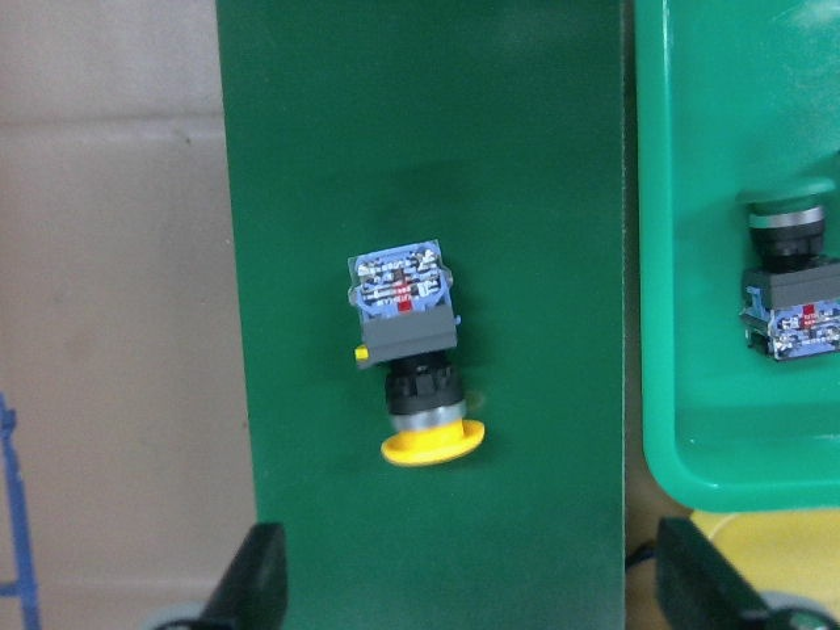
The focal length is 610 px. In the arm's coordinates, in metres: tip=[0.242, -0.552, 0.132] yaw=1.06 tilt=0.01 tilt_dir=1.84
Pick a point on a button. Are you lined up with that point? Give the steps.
Button: pixel (410, 361)
Going straight down, the gripper lands at: (453, 455)
Gap right in the picture ≈ -0.016 m
Gap up in the picture ≈ 0.038 m
Picture right, in the arm's axes = (cos(yaw), sin(yaw)) = (cos(1.06), sin(1.06)) = (0.489, 0.872)
Picture up, in the arm's axes = (-sin(yaw), cos(yaw)) = (-0.872, 0.489)
Move = gap right * picture right + gap up * picture up = -0.016 * (0.489, 0.872) + 0.038 * (-0.872, 0.489) = (-0.041, 0.005) m
Target = tip + move = (0.242, -0.552) + (-0.041, 0.005) = (0.201, -0.547) m
Length of the move = sqrt((-0.041)^2 + 0.005^2) = 0.041 m
Lined up (within 0.02 m)? 0.041 >= 0.02, so no
